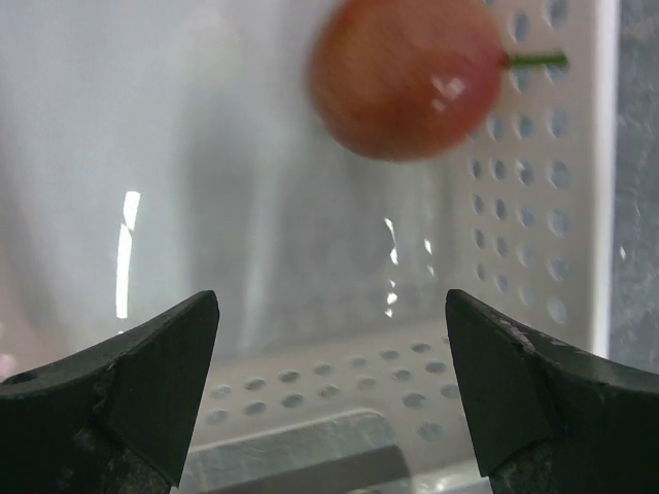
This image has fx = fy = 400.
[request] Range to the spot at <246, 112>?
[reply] approx. 16.4 cm
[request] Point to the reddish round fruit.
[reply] <407, 77>
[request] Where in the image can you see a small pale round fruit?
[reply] not visible
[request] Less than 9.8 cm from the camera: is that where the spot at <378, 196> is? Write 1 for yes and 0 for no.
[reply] 0
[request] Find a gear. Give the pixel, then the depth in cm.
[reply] can't see any gear
